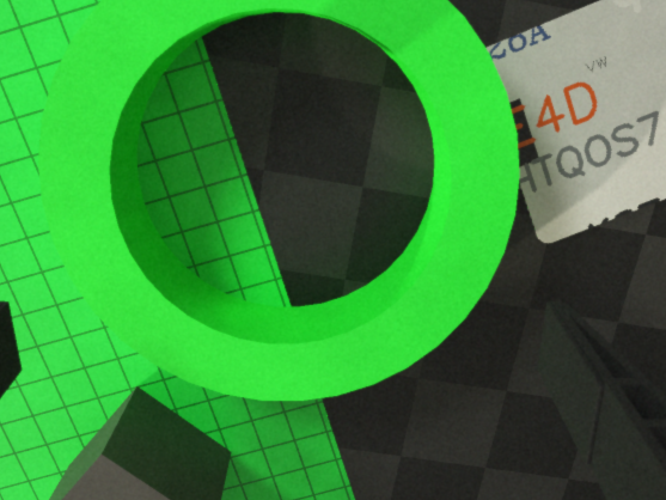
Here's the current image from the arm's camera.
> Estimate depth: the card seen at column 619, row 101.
17.5 centimeters.
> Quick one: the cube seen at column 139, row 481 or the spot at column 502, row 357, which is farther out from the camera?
The spot at column 502, row 357.
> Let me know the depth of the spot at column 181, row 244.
18.5 centimeters.
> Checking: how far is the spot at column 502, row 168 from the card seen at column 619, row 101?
4.4 centimeters.
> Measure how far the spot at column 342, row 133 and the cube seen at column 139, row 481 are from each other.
9.8 centimeters.
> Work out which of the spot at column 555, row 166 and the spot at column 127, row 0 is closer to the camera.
The spot at column 127, row 0.
